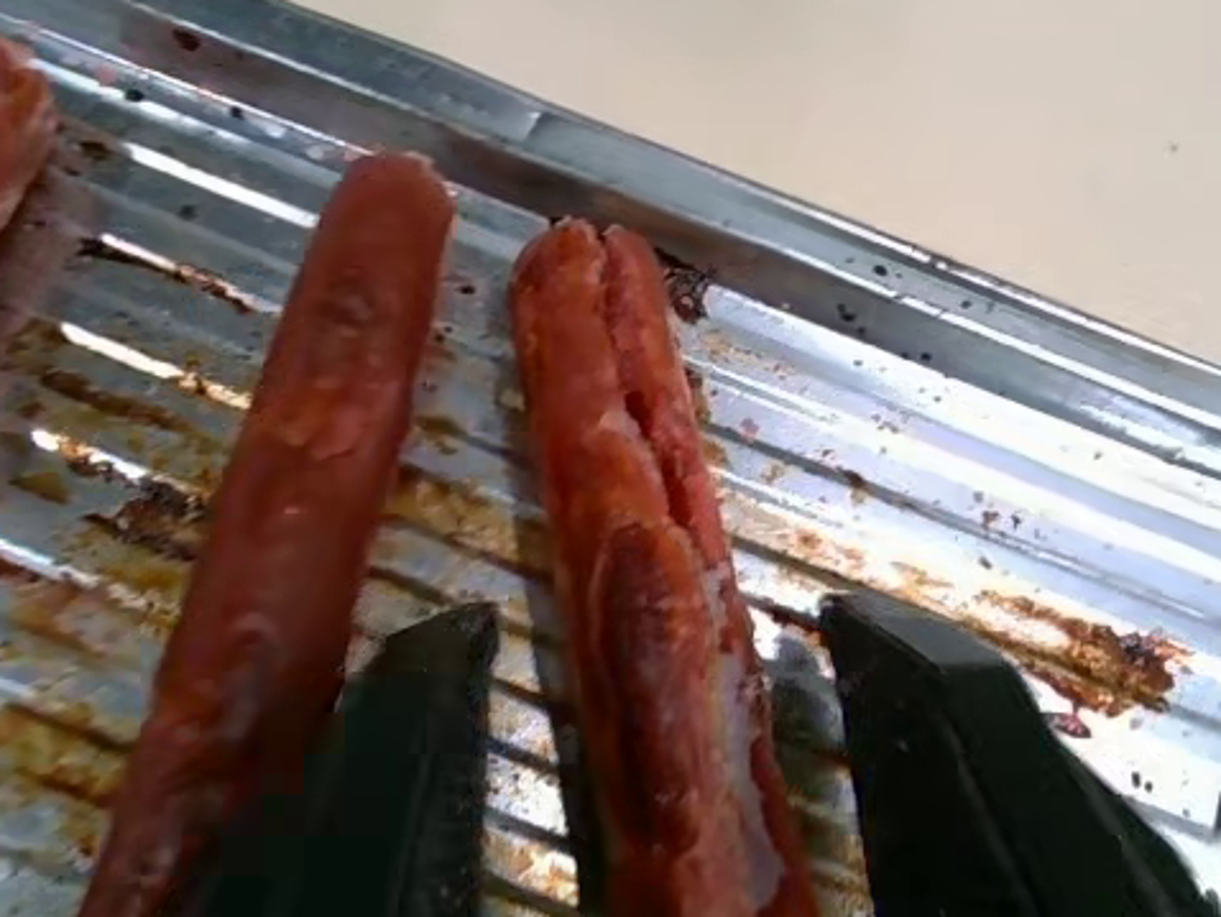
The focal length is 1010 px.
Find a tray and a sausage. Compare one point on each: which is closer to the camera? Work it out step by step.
Tray: pixel (1201, 555), depth ≈ 12.3 cm
Sausage: pixel (249, 678), depth ≈ 9.0 cm
Compare the depths: 9.0 < 12.3
Answer: sausage
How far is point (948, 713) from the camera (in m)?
0.073
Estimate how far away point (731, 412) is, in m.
0.121
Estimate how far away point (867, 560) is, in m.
0.116
